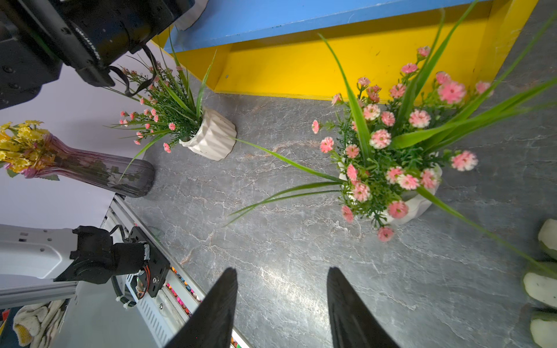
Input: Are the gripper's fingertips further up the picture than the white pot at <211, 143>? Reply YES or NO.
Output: NO
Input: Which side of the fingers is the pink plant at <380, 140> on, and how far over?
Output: Right 2.4 inches
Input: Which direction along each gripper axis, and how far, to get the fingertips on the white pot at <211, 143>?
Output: Left 5.3 inches, down 1.5 inches, forward 11.6 inches
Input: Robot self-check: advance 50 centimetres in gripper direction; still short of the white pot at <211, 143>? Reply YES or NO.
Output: NO
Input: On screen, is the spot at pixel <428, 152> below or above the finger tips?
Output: Above
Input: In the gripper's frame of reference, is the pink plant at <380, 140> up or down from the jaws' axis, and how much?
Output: Up 1.9 inches
